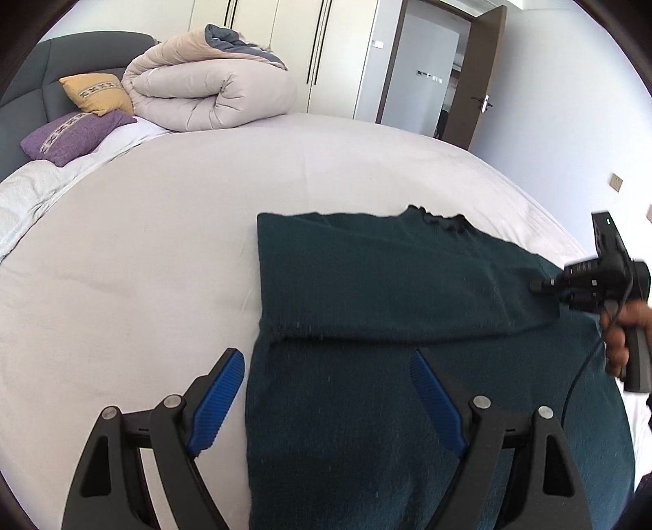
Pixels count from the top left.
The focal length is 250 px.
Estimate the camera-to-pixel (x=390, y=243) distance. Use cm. 26.3 cm
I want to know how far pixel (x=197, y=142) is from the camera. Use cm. 54.1 cm
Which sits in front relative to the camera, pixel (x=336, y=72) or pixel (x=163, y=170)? Pixel (x=163, y=170)
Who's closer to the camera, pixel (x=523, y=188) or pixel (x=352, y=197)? Pixel (x=352, y=197)
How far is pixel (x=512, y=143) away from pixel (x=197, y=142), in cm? 214.3 cm
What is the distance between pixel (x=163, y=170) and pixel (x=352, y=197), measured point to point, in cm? 38.2 cm
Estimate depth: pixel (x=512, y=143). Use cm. 135.5 cm
